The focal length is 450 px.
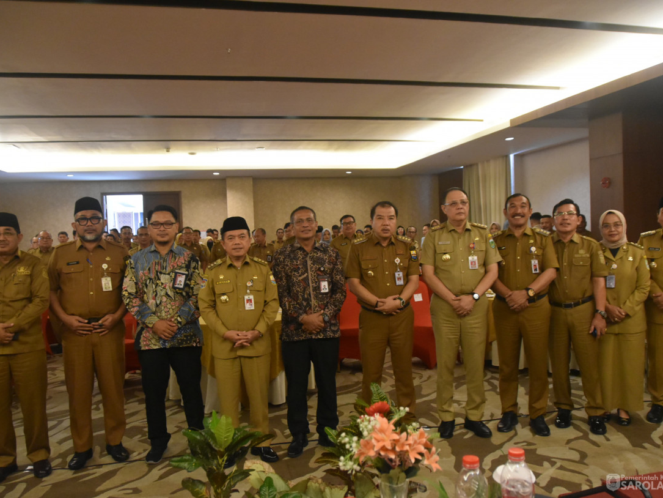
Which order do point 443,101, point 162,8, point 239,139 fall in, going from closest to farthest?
point 162,8
point 443,101
point 239,139

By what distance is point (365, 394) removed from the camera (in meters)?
3.43

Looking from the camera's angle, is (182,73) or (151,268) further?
(182,73)

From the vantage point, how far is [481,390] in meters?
3.38

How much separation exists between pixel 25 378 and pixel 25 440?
547 millimetres

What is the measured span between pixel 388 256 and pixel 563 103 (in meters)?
4.73

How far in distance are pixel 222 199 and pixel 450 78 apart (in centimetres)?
953

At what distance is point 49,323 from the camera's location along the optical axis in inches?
243

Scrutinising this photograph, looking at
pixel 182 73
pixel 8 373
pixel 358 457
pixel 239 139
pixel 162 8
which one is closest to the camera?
pixel 358 457

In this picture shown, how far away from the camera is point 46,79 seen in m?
5.65

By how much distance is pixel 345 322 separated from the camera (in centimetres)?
523

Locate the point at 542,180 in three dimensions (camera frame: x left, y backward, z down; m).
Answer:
(-5.15, -10.89, -1.66)

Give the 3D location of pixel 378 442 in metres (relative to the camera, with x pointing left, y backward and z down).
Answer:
(-0.11, -1.08, 0.47)

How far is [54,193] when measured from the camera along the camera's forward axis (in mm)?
13381

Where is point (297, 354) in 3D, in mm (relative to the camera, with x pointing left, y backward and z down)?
(245, -3251, 767)

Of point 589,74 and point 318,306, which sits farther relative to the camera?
point 589,74

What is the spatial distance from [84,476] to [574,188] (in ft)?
33.6

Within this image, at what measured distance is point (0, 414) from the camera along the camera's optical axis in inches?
118

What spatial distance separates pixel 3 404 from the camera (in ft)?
9.90

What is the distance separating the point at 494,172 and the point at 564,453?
984 centimetres

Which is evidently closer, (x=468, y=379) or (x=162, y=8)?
(x=468, y=379)

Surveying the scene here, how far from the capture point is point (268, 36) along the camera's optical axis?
15.5 feet

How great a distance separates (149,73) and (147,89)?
0.63m
